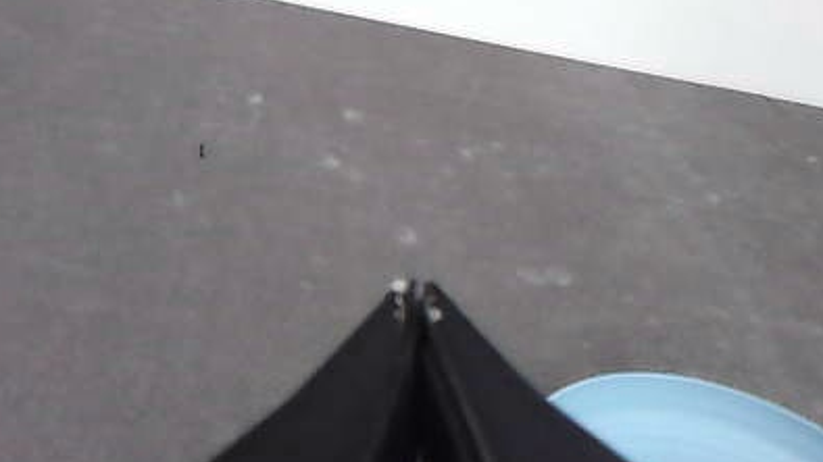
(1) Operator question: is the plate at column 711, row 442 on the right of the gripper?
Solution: yes
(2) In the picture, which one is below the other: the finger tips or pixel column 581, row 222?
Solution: the finger tips
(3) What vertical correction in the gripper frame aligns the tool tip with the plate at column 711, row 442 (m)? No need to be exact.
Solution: 0.21m down
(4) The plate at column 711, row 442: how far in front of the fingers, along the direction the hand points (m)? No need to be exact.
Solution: around 0.23m
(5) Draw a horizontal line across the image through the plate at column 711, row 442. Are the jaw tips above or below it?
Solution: above
